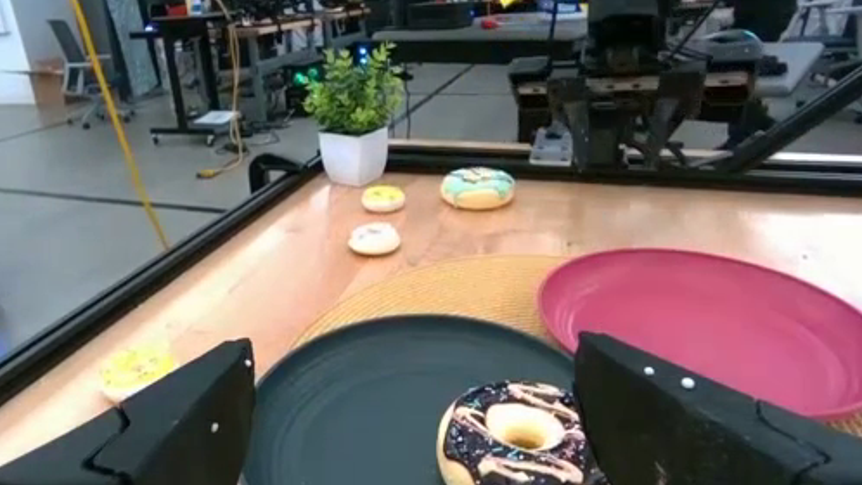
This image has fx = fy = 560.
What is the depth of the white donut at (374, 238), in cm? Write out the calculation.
Real span ≈ 4.9 cm
Edges: (350, 239), (400, 239)
Span in pixels = 400 - 350 = 50 px
Depth = focal length · real span / span in pixels = 560 · 4.9 / 50 = 54.9 cm
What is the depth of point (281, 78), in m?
4.980
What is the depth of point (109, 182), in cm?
368.4
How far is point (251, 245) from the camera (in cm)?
57.5
